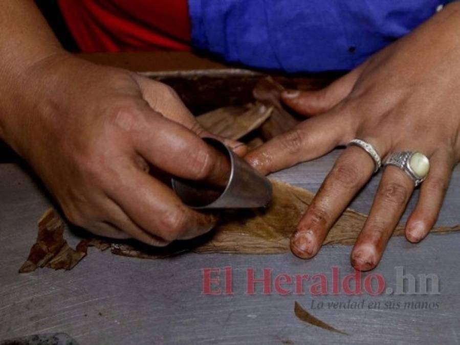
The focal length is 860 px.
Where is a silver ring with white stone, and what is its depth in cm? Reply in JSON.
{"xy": [411, 164], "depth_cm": 47.4}
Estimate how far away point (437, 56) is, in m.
0.503
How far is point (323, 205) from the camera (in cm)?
46.0
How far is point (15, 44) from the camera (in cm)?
43.8
